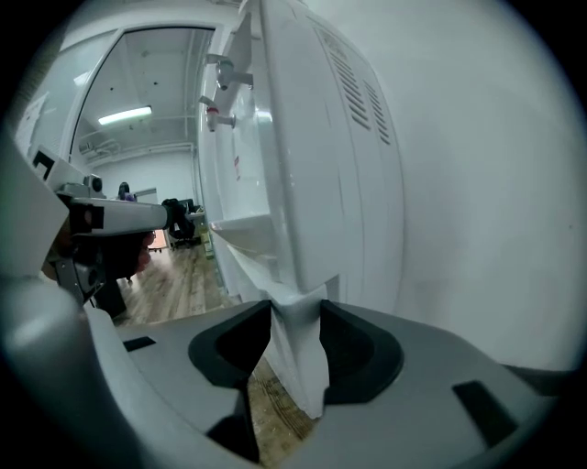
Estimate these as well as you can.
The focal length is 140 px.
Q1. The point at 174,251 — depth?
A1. Looks like 254.2cm.

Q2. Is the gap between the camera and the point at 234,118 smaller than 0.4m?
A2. Yes.

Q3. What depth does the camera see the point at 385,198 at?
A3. It's about 14.8cm away.

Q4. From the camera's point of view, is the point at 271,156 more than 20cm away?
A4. No.

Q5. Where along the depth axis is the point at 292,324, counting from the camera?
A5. About 8.7cm from the camera.

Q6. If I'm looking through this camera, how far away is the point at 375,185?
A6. About 13.5cm from the camera.

